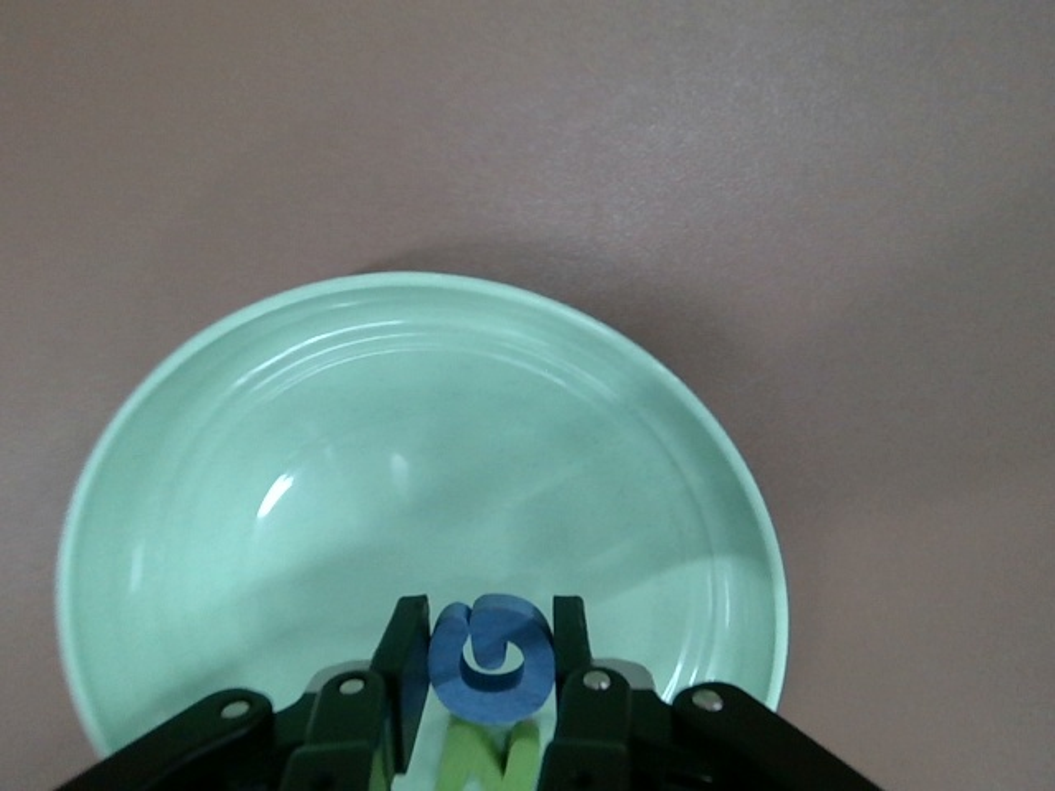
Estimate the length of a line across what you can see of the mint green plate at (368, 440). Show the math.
True size ≈ 18.6 cm
Edges: (66, 525), (750, 476)
Size in the image = sqrt((750 - 66)^2 + (525 - 476)^2) = 686 px
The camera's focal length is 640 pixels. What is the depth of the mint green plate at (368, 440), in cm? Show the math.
Distance = focal length * true size / size in the image = 640 * 18.6 / 686 = 17.4 cm
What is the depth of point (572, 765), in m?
0.087
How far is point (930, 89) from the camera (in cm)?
16.7
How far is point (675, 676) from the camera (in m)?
0.190
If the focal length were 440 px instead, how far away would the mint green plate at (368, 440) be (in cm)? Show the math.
Distance = focal length * true size / size in the image = 440 * 18.6 / 686 = 11.9 cm
